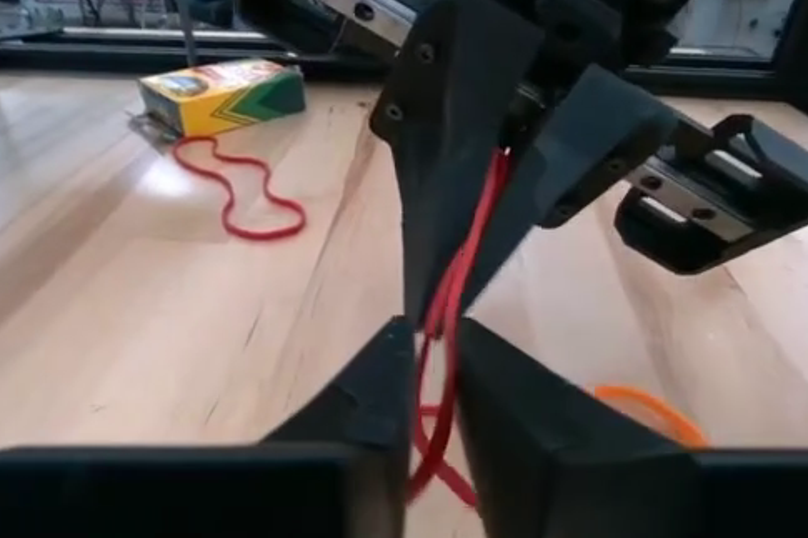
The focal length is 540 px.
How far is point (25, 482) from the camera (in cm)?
3.5
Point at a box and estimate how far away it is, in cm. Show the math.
Pixel: (209, 99)
Edge pixels: (146, 112), (302, 81)
Size in pixels = √((302 − 146)² + (112 − 81)²) = 159 px
Physical size ≈ 11.4 cm
Distance from the camera = focal length × physical size / size in pixels = 540 × 11.4 / 159 = 38.7 cm
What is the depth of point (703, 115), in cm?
41.4
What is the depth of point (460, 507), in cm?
15.0
